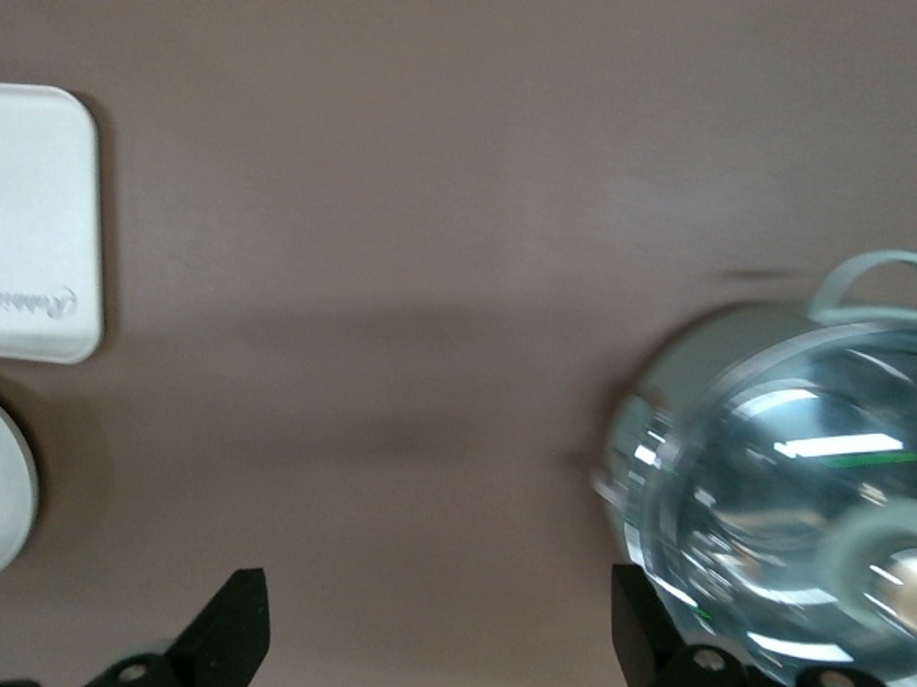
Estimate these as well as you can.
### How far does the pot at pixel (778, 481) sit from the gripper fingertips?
324mm

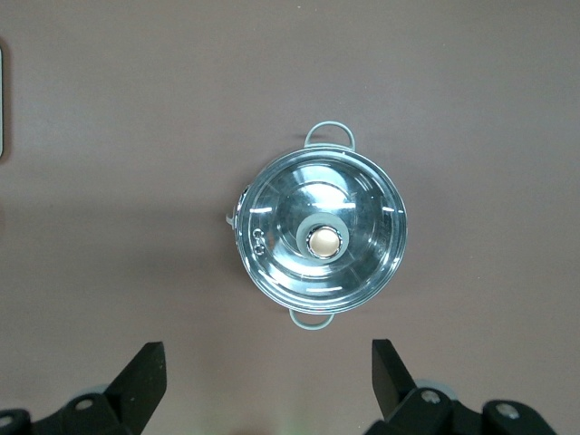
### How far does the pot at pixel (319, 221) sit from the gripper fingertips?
301mm

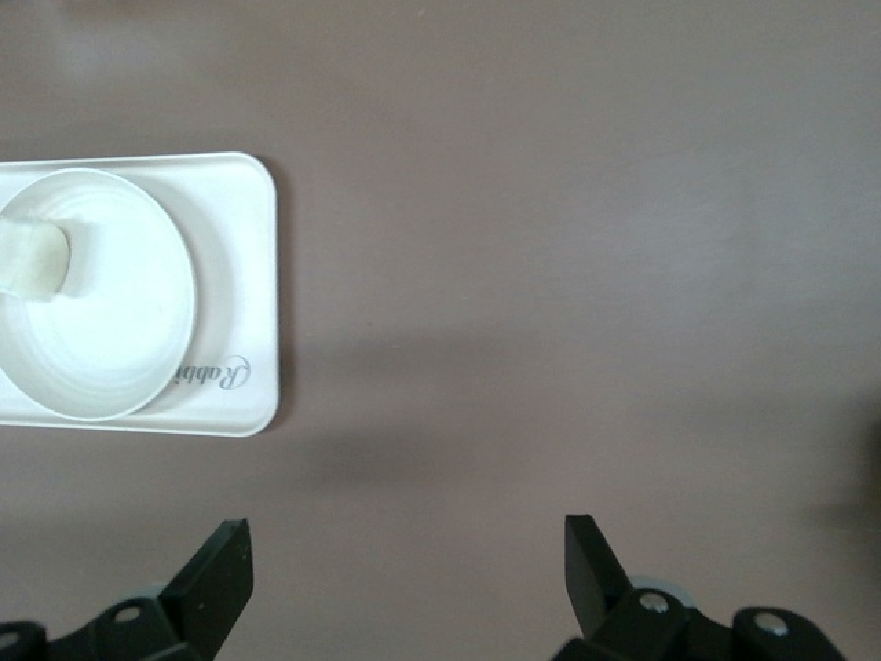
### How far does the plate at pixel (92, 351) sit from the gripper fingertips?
396mm

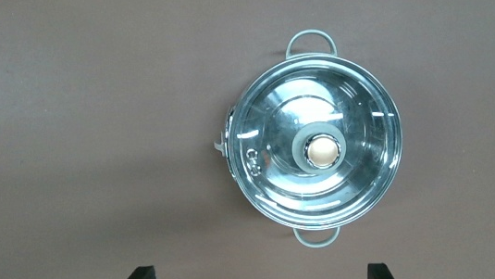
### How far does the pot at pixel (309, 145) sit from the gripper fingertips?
285mm

